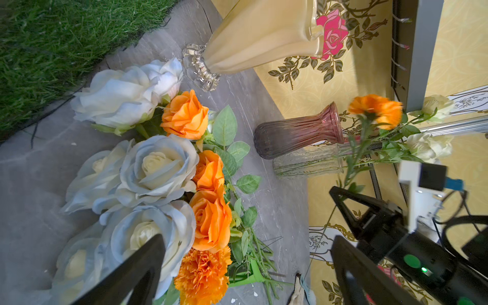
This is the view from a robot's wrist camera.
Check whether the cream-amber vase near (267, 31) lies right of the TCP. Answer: yep
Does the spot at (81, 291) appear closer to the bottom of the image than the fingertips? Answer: yep
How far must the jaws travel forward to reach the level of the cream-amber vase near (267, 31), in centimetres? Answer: about 21.7 cm
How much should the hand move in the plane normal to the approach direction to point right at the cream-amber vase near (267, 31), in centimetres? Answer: right: 3.0 cm, up: 11.7 cm
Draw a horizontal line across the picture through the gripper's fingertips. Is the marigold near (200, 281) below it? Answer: yep
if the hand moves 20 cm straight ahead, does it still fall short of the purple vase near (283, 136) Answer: yep
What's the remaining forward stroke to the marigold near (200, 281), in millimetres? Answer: about 50 mm
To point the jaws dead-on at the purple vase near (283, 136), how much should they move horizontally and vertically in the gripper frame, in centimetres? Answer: right: 10.3 cm, down: 8.9 cm
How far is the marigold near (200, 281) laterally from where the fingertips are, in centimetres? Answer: left: 5.2 cm
